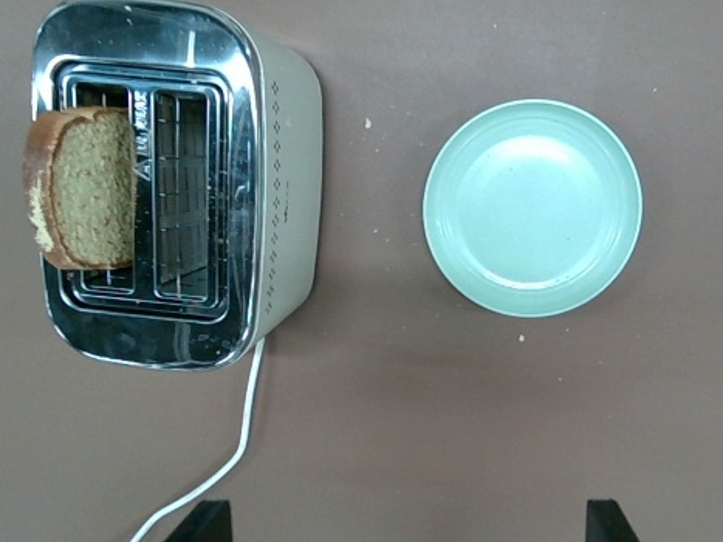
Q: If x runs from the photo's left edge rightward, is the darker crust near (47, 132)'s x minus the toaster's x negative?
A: yes
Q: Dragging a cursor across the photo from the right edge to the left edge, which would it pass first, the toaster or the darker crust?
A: the toaster
